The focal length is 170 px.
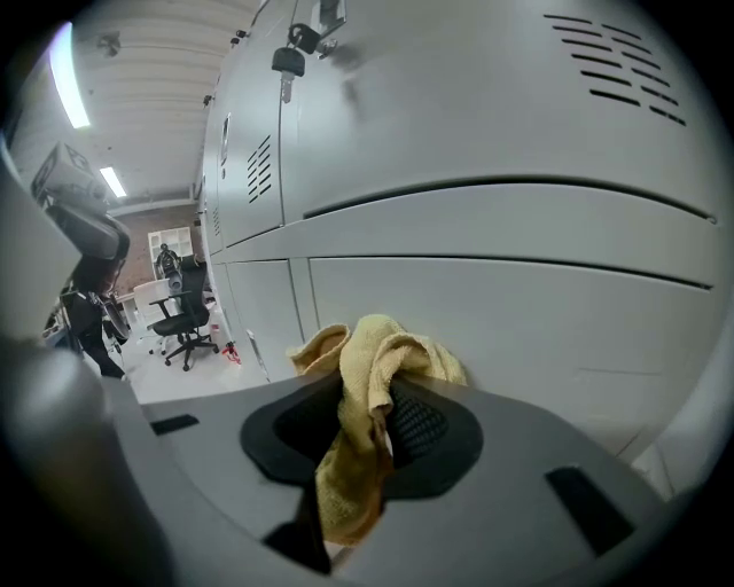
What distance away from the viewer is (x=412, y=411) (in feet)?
0.243

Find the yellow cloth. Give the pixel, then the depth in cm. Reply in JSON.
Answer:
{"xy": [390, 350], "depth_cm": 10.1}

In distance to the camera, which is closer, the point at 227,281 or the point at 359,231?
the point at 359,231

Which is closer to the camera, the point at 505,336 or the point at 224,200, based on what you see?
the point at 505,336

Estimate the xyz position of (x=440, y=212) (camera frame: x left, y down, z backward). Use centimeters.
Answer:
(-3.2, -3.3, -6.8)

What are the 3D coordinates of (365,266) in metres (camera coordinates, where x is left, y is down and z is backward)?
(0.001, -0.013, -0.100)

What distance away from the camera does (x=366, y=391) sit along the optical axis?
94 millimetres

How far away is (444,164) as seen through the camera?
0.200ft

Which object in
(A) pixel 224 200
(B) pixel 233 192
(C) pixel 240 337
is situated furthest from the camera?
(C) pixel 240 337

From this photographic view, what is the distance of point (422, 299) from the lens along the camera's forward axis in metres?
0.085

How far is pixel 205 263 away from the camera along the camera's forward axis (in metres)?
1.701

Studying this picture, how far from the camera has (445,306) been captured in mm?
79

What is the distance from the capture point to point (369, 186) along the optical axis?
8.4cm

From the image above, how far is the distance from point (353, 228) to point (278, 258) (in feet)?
0.339

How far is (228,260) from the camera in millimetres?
297

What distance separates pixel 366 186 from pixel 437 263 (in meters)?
0.055

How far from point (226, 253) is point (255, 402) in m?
0.366

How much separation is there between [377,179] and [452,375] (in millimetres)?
121
